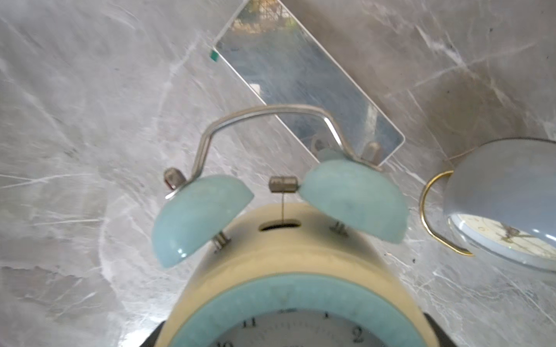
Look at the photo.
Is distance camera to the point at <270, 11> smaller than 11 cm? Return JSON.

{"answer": false}

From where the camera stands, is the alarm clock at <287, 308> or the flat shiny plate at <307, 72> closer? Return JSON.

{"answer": "alarm clock"}

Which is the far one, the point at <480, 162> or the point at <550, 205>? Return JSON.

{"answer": "point at <480, 162>"}

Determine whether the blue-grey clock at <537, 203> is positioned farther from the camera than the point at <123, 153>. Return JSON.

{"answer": false}

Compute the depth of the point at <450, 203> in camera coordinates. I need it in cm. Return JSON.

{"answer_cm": 18.4}

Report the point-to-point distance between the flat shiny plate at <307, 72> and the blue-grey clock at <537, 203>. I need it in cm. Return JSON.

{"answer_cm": 16.3}

